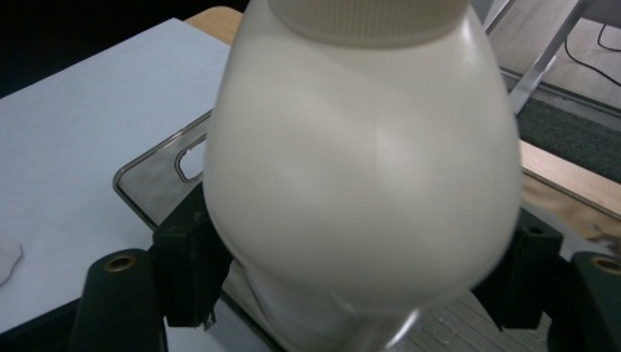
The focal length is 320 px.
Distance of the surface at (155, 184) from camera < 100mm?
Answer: No
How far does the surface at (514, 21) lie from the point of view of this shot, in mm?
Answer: Around 1605mm
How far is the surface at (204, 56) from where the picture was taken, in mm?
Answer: Around 368mm
